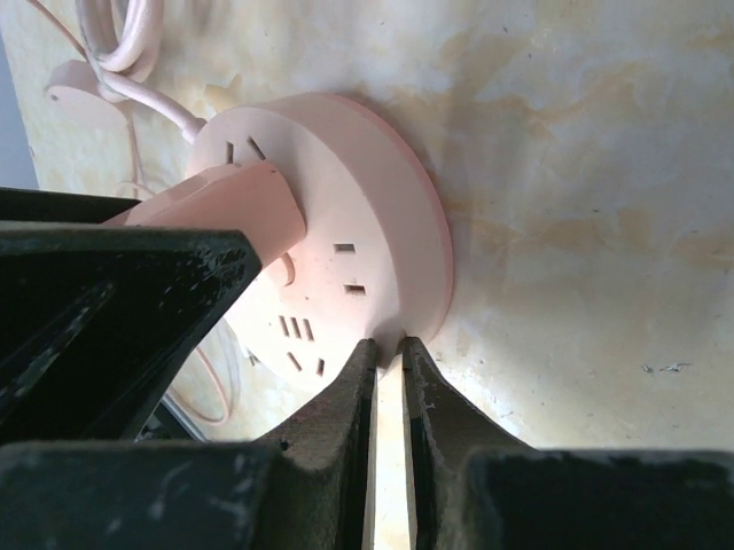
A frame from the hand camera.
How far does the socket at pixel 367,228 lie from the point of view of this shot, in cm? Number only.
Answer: 13.3
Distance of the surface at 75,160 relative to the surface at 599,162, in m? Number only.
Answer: 0.389
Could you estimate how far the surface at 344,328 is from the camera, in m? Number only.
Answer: 0.155
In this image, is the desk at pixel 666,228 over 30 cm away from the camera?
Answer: Nope.
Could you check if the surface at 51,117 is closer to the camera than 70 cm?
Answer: Yep.
